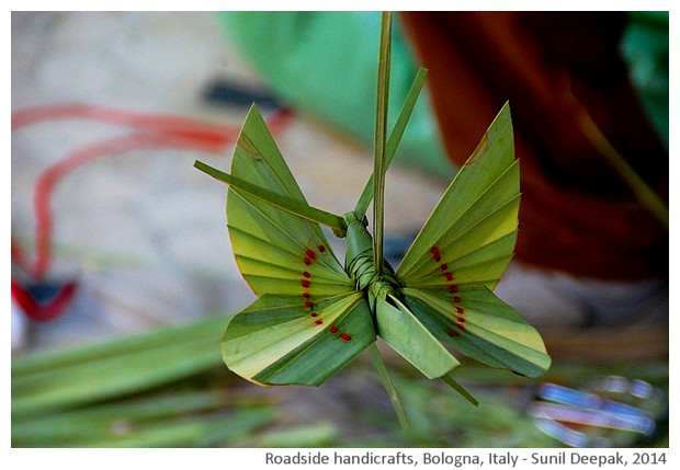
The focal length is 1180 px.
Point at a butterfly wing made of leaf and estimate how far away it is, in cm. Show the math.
Pixel: (273, 228)
Endpoints: (247, 116), (306, 294)
Span in pixels = √((306 − 247)² + (294 − 116)²) = 188 px
True span ≈ 7.5 cm
Distance from the camera = focal length × true span ÷ span in pixels = 1180 × 7.5 ÷ 188 = 47.1 cm
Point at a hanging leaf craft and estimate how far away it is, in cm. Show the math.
Pixel: (366, 284)
Endpoints: (238, 261), (505, 267)
Span in pixels = √((505 − 238)² + (267 − 261)²) = 267 px
True span ≈ 10.6 cm
Distance from the camera = focal length × true span ÷ span in pixels = 1180 × 10.6 ÷ 267 = 46.8 cm
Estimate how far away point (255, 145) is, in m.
0.469
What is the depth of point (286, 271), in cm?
46.9
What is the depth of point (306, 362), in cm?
44.5
